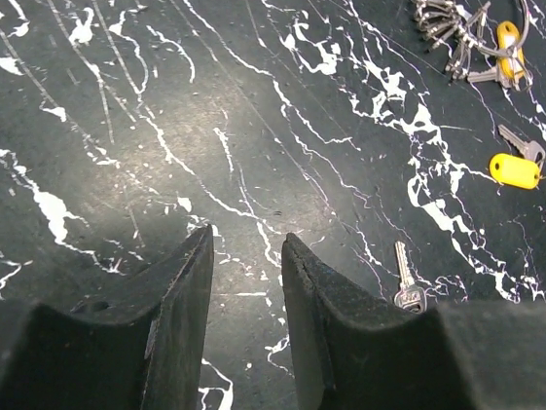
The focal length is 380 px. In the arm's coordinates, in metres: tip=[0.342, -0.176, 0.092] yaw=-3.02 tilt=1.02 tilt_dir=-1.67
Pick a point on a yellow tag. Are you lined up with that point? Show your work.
Yellow tag: pixel (513, 170)
Going straight down, the gripper lands at: (202, 237)
Offset right in the picture ≈ 0.241 m
Offset up in the picture ≈ 0.051 m
Picture right, in the arm's axes = (cos(yaw), sin(yaw)) = (cos(-3.02), sin(-3.02)) = (-0.993, -0.121)
Picture up, in the arm's axes = (-sin(yaw), cos(yaw)) = (0.121, -0.993)
Move = offset right · picture right + offset up · picture up = 0.241 · (-0.993, -0.121) + 0.051 · (0.121, -0.993) = (-0.233, -0.080) m
Target = tip + move = (0.342, -0.176) + (-0.233, -0.080) = (0.109, -0.256) m
Length of the move = √((-0.233)² + (-0.080)²) = 0.246 m
Lined up (within 0.02 m)? 0.246 ≥ 0.02, so no
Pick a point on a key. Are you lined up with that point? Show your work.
Key: pixel (530, 149)
Going straight down, the gripper lands at: (202, 237)
Offset right in the picture ≈ 0.265 m
Offset up in the picture ≈ 0.070 m
Picture right, in the arm's axes = (cos(yaw), sin(yaw)) = (cos(-3.02), sin(-3.02)) = (-0.993, -0.121)
Picture up, in the arm's axes = (-sin(yaw), cos(yaw)) = (0.121, -0.993)
Move = offset right · picture right + offset up · picture up = 0.265 · (-0.993, -0.121) + 0.070 · (0.121, -0.993) = (-0.255, -0.102) m
Target = tip + move = (0.342, -0.176) + (-0.255, -0.102) = (0.087, -0.278) m
Length of the move = √((-0.255)² + (-0.102)²) = 0.275 m
Lined up (within 0.02 m)? 0.275 ≥ 0.02, so no
